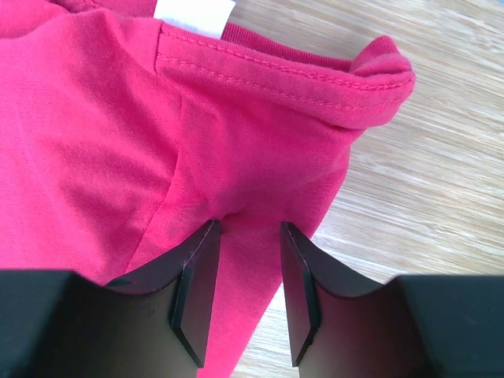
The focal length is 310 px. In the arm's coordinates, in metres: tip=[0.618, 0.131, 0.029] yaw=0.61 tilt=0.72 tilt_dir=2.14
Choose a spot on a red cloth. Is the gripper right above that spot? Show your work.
Red cloth: at (147, 129)
Spot straight below the gripper: (247, 225)
Error right in the picture ≈ -0.043 m
Error up in the picture ≈ 0.046 m
Picture right, in the arm's axes = (cos(yaw), sin(yaw)) = (cos(0.61), sin(0.61)) = (0.820, 0.573)
Picture up, in the arm's axes = (-sin(yaw), cos(yaw)) = (-0.573, 0.820)
Move = error right × picture right + error up × picture up = -0.043 × (0.820, 0.573) + 0.046 × (-0.573, 0.820) = (-0.062, 0.013) m
New position = tip + move = (0.618, 0.131) + (-0.062, 0.013) = (0.556, 0.144) m
Distance to move = √((-0.062)² + 0.013²) = 0.063 m
Lined up (within 0.02 m)? 0.063 ≥ 0.02, so no
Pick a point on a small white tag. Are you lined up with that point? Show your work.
Small white tag: at (203, 17)
Spot straight below the gripper: (247, 225)
Error right in the picture ≈ -0.019 m
Error up in the picture ≈ 0.091 m
Picture right, in the arm's axes = (cos(yaw), sin(yaw)) = (cos(0.61), sin(0.61)) = (0.820, 0.573)
Picture up, in the arm's axes = (-sin(yaw), cos(yaw)) = (-0.573, 0.820)
Move = error right × picture right + error up × picture up = -0.019 × (0.820, 0.573) + 0.091 × (-0.573, 0.820) = (-0.068, 0.064) m
New position = tip + move = (0.618, 0.131) + (-0.068, 0.064) = (0.550, 0.195) m
Distance to move = √((-0.068)² + 0.064²) = 0.093 m
Lined up (within 0.02 m)? 0.093 ≥ 0.02, so no
